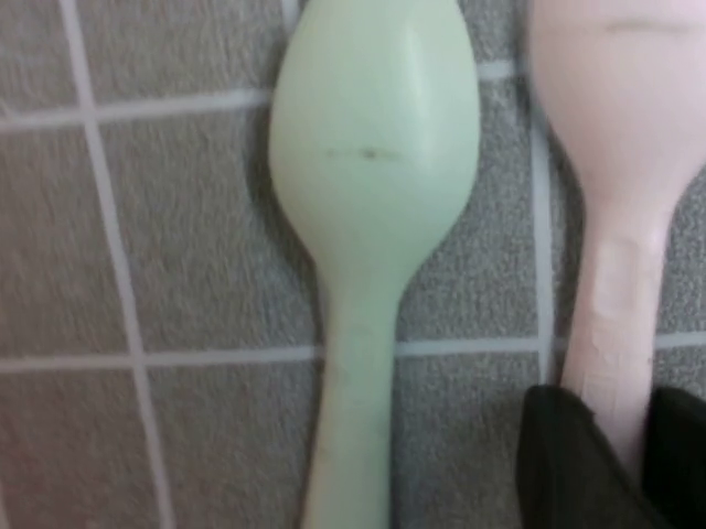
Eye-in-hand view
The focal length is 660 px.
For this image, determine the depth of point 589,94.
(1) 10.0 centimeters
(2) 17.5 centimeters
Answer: 1
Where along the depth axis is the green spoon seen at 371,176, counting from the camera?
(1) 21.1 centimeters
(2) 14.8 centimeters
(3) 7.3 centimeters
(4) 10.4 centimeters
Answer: 4
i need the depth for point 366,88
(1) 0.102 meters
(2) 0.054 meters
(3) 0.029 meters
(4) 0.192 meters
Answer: 1
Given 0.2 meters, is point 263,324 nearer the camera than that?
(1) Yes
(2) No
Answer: 1
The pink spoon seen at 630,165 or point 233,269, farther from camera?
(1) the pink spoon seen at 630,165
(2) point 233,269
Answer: 2
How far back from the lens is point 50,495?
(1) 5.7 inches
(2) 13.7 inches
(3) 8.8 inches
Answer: 1
